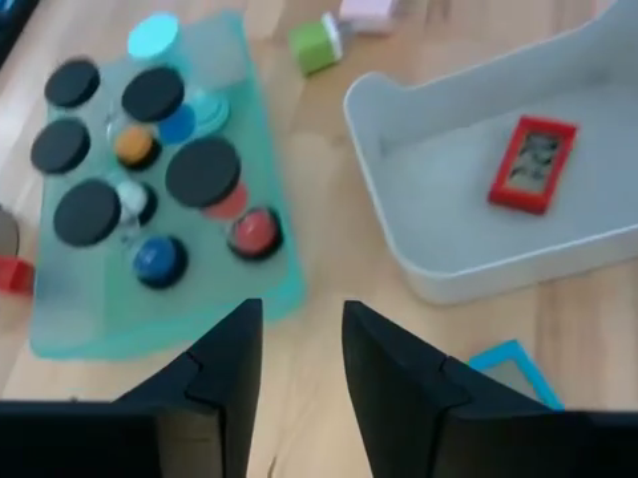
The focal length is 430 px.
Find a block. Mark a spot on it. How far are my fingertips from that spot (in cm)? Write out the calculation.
Where the fingertips would meet: pixel (300, 318), depth ≈ 11.0 cm
Block: pixel (314, 39), depth ≈ 36.1 cm
Forward = object depth − fingertip depth = 36.1 − 11.0 = 25.1 cm
Right of the fingertips ≈ 3.5 cm
Down from the fingertips ≈ -19.1 cm
Total distance = √(forward² + right² + down²) = √(25.1² + 3.5² + (-19.1)²) = 31.7 cm
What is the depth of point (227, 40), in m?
0.367
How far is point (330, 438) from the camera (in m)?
0.264
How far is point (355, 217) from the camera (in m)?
0.318
